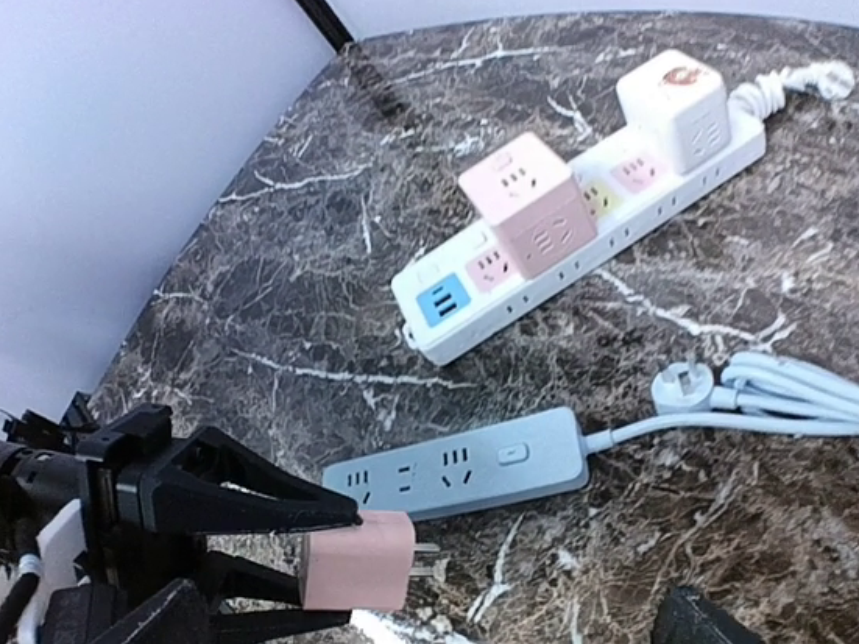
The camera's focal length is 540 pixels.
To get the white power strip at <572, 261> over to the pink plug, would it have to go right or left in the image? left
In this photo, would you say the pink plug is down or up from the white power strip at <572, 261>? down
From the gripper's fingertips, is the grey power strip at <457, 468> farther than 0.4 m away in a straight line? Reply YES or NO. NO
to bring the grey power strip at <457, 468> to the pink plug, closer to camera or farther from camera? closer
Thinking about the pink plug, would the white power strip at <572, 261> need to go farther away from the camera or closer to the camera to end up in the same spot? closer
